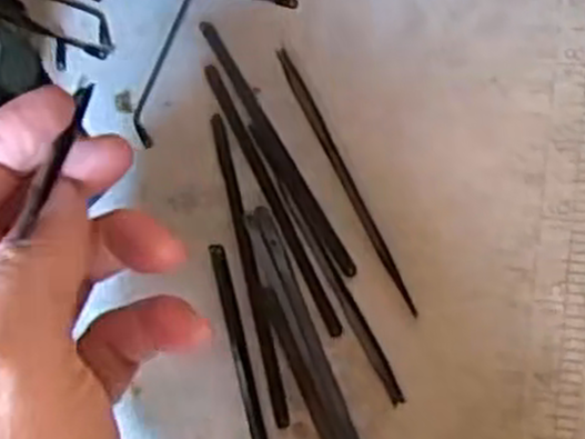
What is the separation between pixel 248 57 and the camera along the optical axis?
0.297 m

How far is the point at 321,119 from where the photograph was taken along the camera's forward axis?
282mm

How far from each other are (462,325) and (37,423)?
0.408 ft

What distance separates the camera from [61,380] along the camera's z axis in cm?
18.6

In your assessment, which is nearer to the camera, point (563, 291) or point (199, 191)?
point (563, 291)

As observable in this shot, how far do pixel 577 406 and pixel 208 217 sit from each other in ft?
0.416

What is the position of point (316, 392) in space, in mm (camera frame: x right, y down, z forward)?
(8, 50, 264)

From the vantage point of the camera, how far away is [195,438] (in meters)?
0.274

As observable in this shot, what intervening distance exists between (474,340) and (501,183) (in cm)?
4.8

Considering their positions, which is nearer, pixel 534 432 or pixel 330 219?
pixel 534 432

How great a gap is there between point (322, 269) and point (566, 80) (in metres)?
0.096

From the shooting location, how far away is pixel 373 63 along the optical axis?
28.3 centimetres

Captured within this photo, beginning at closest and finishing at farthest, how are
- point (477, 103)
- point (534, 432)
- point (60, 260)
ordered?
point (60, 260), point (534, 432), point (477, 103)

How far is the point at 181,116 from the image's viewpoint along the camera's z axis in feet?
0.978

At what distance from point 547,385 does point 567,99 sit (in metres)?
0.088

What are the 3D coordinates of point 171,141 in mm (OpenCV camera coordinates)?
(-38, -26, 297)

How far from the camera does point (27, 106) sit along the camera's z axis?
0.223 m

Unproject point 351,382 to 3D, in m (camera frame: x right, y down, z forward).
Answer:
(0.018, 0.047, 0.260)

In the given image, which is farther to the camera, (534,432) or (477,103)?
(477,103)

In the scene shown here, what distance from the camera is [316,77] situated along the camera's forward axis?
0.939 feet

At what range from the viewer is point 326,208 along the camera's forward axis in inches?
10.78

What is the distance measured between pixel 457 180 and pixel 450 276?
3.0cm

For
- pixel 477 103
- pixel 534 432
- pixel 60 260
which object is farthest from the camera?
pixel 477 103
